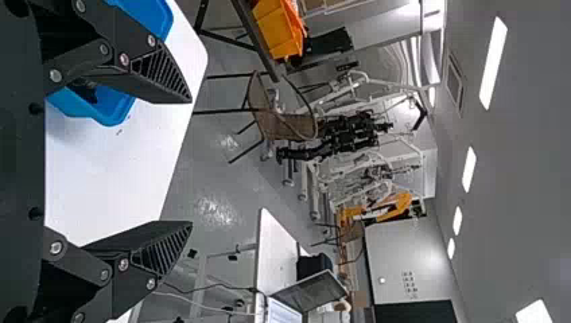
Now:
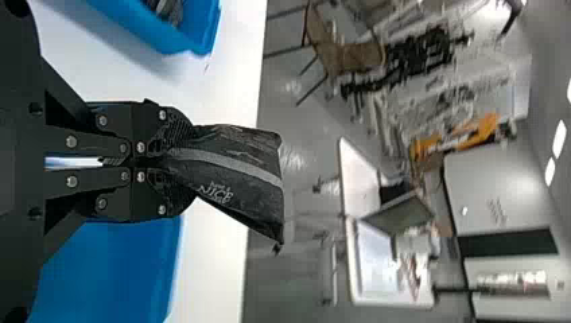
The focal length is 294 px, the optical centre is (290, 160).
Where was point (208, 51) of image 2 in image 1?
[118, 123]
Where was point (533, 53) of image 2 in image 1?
[438, 146]
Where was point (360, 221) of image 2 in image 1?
[271, 298]
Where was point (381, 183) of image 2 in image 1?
[300, 254]
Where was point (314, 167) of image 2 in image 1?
[237, 230]
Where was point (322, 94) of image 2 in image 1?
[257, 156]
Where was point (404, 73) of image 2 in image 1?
[335, 146]
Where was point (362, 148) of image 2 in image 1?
[291, 212]
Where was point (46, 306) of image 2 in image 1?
out of view
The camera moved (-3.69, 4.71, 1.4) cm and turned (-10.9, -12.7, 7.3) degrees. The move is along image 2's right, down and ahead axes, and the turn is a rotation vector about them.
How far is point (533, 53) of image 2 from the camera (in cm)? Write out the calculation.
Match in image 1: (438, 146)
Lens distortion: small
Without the rotation = (438, 146) rotated by (10.9, 12.7, -7.3) degrees = (532, 54)
Parallax in x = 532 - 533 = -1 px, too small to triangulate
Depth ≈ 547.6 cm
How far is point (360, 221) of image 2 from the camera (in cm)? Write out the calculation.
Match in image 1: (271, 298)
Lens distortion: small
Without the rotation = (271, 298) rotated by (10.9, 12.7, -7.3) degrees = (349, 233)
Parallax in y = 233 - 221 = 12 px
Pixels from centre = 233 - 160 = 73 px
Depth = (focal length * move down - pixels from centre * move ahead) / parallax = (294 * 4.71 - 73 * 1.4) / 12 = (1384.74 - 102.2) / 12 = 1282.54 / 12 = 106.9 cm
